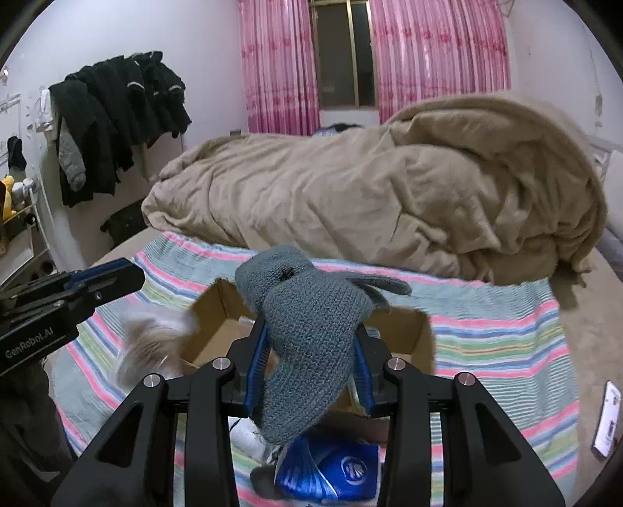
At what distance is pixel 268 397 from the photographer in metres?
0.084

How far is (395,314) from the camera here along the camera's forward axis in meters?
0.231

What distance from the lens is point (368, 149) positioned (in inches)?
20.53

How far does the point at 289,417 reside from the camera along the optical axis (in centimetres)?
7.8

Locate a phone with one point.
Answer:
(608, 421)

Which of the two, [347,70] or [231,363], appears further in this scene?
[347,70]

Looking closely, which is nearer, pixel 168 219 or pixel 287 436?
pixel 287 436

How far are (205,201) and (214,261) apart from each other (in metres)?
0.188

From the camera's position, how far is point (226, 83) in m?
2.132

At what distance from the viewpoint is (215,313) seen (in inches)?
11.30

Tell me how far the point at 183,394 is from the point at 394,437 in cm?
6.5

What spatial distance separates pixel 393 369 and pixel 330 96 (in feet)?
9.807

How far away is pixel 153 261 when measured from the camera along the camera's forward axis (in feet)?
1.392

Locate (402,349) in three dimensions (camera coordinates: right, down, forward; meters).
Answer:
(0.108, 0.108, 0.246)

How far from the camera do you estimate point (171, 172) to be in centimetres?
64.9

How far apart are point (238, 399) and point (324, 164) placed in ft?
1.622

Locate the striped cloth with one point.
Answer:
[506,343]

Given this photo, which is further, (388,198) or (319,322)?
(388,198)

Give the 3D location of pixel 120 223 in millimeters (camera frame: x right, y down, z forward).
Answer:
(-1245, -214, 1228)

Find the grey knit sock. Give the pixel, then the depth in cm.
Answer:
[308,343], 9.0 cm

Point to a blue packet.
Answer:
(335, 472)
